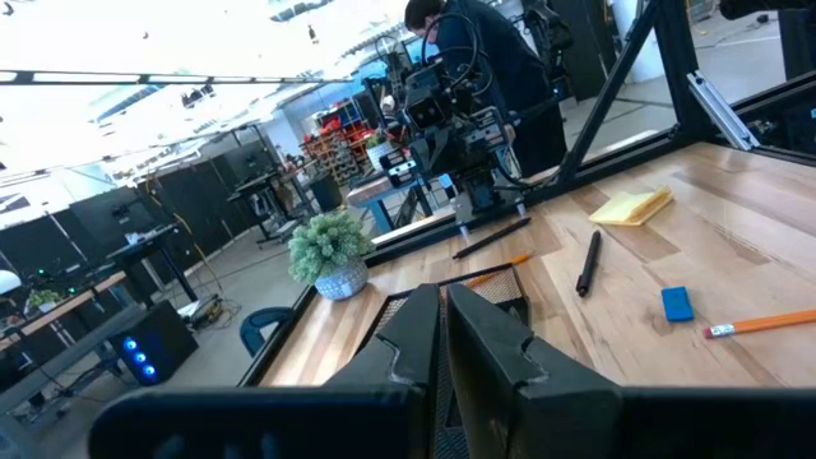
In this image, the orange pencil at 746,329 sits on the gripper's right.
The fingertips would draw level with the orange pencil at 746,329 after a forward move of 0.17 m.
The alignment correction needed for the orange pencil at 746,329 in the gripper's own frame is 0.25 m to the right and 0.12 m down.
